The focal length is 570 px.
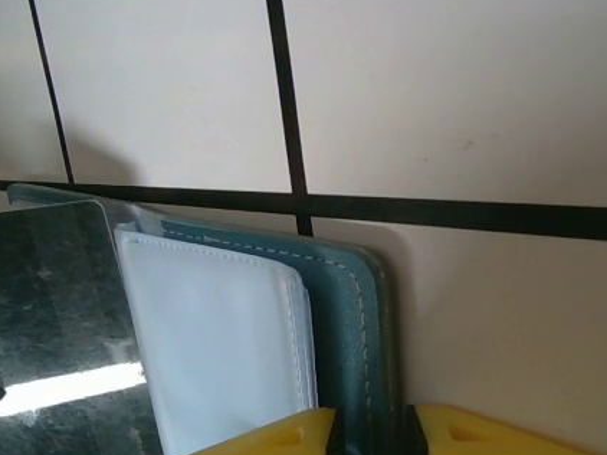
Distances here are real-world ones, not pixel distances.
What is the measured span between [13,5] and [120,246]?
8.8 centimetres

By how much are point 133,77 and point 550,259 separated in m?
0.101

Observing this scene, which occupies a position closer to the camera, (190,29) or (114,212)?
(190,29)

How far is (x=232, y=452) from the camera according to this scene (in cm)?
7.6

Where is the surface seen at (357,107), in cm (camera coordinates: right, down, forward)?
(0.8, -1.8, 8.5)

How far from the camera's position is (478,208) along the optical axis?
73mm

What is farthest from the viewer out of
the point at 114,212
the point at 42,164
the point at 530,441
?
the point at 42,164

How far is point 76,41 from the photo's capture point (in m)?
0.148

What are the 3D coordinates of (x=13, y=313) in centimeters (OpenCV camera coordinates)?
(-7.2, 2.1, 15.0)

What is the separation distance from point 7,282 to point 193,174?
6.1 cm

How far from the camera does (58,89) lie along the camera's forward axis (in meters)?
0.164

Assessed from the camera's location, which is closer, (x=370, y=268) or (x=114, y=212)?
(x=370, y=268)

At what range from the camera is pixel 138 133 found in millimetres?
136

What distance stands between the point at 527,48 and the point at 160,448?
13.1cm

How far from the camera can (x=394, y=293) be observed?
8.8 cm

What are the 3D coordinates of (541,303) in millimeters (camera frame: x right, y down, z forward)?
(30, 10, 70)

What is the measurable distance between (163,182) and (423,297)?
7.3cm

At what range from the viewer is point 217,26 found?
104 millimetres

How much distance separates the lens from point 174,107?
12.2 cm

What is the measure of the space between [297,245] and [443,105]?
3.5 centimetres

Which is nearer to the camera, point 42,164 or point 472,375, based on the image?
point 472,375

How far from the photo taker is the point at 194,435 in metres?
0.131

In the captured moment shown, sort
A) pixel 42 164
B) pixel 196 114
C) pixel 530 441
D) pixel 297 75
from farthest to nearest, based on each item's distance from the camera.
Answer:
pixel 42 164, pixel 196 114, pixel 297 75, pixel 530 441
